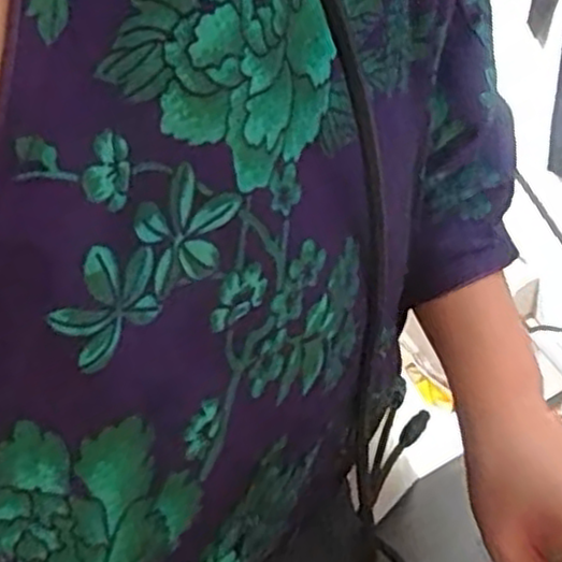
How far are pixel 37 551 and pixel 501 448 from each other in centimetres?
23.5

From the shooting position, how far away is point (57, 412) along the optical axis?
212 millimetres

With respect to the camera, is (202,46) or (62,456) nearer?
(202,46)

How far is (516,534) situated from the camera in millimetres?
370

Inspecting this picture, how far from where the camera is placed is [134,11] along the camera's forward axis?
6.87 inches

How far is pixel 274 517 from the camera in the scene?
0.287 meters

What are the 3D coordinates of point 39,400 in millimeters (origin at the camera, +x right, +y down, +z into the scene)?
(-61, 29, 210)

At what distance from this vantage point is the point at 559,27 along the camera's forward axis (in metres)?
0.810

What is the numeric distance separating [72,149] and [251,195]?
50mm

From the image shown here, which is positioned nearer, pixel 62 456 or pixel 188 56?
pixel 188 56

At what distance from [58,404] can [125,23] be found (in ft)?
0.328

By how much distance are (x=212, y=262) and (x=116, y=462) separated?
0.059 meters

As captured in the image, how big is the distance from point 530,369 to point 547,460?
5.4cm

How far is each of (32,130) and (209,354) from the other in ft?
0.272

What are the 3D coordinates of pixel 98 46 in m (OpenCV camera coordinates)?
(-0.041, -0.054, 0.173)

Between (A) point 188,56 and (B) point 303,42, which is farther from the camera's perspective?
(B) point 303,42

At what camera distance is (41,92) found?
0.556 ft

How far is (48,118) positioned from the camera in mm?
173

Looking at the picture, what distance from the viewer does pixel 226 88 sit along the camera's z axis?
19.1 centimetres

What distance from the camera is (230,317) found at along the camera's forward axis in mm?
224

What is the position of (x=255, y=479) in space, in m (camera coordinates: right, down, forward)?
(-0.007, 0.063, 0.261)
